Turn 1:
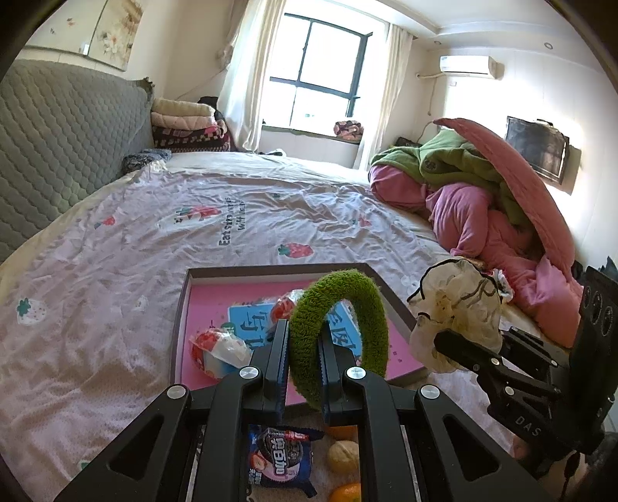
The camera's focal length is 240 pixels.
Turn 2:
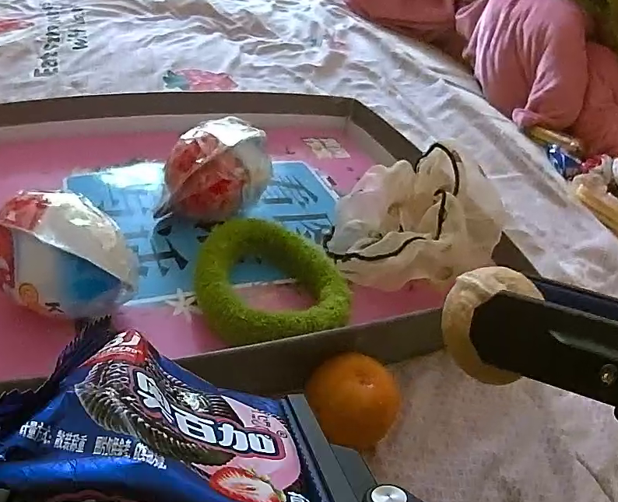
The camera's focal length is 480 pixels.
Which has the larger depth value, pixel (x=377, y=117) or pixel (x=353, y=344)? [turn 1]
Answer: Pixel (x=377, y=117)
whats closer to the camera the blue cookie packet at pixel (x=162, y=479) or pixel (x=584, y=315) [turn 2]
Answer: The blue cookie packet at pixel (x=162, y=479)
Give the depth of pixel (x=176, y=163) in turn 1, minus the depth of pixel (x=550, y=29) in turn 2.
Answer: 47.9 cm
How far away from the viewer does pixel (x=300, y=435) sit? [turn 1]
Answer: Around 16.3 cm
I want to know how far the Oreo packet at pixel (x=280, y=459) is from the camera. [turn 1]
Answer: Around 14.4 cm
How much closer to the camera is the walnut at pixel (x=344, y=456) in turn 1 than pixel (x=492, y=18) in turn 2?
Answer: 56.3 cm
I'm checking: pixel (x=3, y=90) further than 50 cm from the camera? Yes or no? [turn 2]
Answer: No
